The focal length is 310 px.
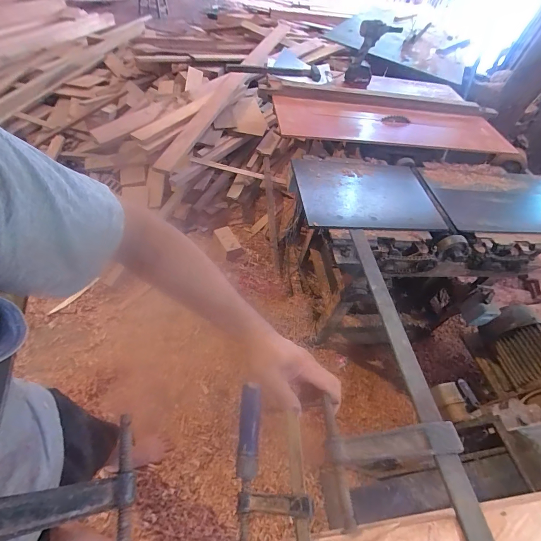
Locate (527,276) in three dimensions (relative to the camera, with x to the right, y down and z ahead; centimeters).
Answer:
(164.8, 3.8, 196.8)

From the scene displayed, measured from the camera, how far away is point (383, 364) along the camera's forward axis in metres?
1.56

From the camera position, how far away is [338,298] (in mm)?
1241

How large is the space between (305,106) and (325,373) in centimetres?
125.0

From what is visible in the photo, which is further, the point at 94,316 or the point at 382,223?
the point at 94,316

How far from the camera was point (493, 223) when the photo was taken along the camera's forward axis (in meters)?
1.08

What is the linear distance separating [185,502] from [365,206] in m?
1.23

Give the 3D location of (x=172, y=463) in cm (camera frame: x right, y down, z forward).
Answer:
(-36.8, 72.6, 115.6)

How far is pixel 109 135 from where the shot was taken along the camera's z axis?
1.98 metres

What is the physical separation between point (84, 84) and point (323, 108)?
6.403 ft

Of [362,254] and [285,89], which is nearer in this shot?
[362,254]

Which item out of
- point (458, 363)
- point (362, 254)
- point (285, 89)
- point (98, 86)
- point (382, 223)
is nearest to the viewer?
point (362, 254)

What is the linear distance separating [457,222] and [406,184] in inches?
8.88

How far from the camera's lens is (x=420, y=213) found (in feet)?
3.40

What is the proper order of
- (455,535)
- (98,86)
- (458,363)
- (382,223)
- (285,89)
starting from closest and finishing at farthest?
(455,535), (382,223), (285,89), (458,363), (98,86)

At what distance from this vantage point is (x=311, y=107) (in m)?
1.32

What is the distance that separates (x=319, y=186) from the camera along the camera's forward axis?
1051mm

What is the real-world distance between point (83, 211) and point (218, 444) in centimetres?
119.2

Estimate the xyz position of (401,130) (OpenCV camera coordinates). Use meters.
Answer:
(0.581, -0.620, 1.355)

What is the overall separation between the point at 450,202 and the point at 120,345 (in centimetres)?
152.2

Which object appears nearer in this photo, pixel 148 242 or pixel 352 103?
pixel 148 242

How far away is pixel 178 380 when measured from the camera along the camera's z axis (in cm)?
138.5

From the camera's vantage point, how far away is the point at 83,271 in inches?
13.13
